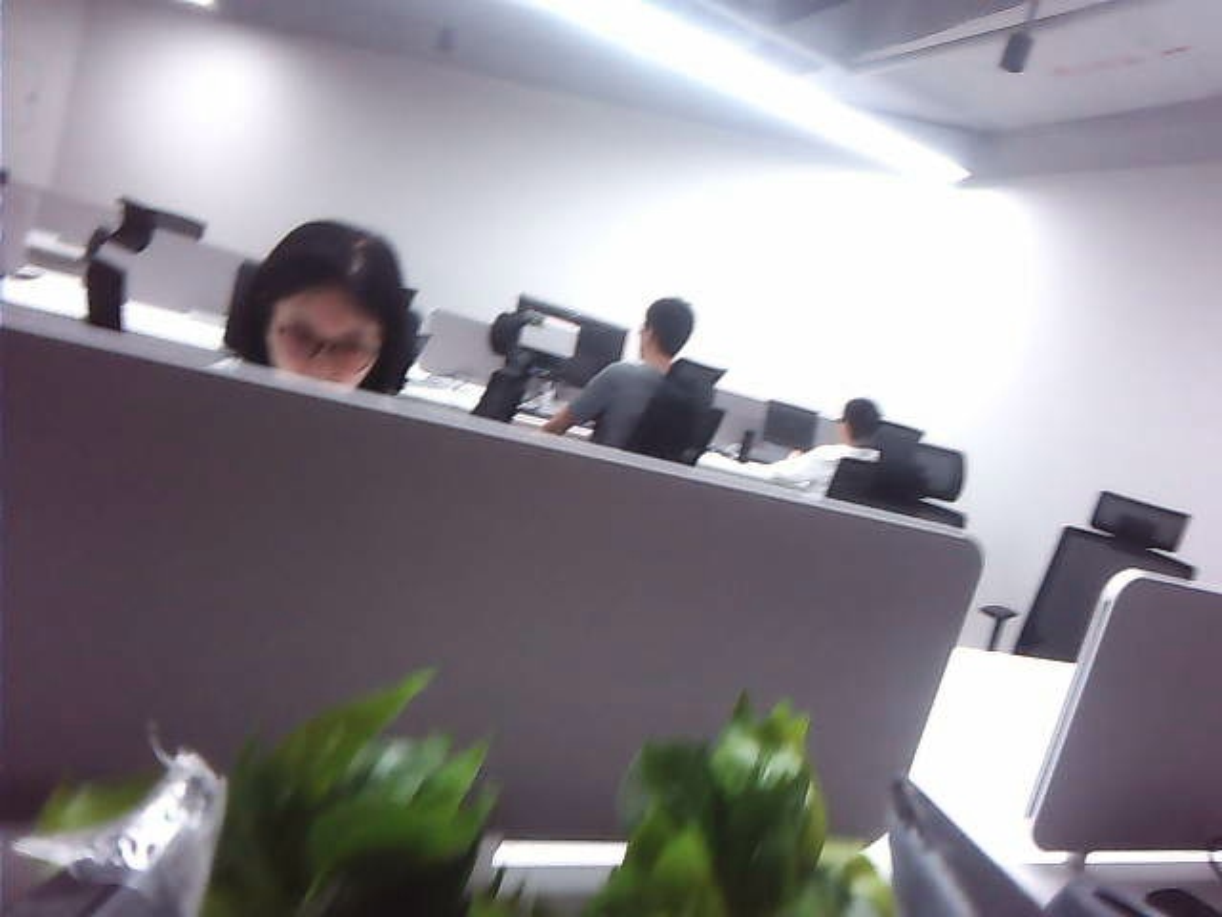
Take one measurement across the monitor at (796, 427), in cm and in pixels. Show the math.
Physical size ≈ 26.5 cm
Edge pixels: (765, 421), (816, 431)
Apparent size = √((816 − 765)² + (431 − 421)²) = 52 px
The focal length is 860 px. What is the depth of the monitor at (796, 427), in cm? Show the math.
Depth = focal length × physical size ÷ apparent size = 860 × 26.5 ÷ 52 = 438.3 cm
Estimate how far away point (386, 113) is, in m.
5.00
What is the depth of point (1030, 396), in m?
4.35
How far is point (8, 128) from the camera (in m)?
4.99
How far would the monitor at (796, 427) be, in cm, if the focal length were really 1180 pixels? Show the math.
Depth = focal length × physical size ÷ apparent size = 1180 × 26.5 ÷ 52 = 601.3 cm
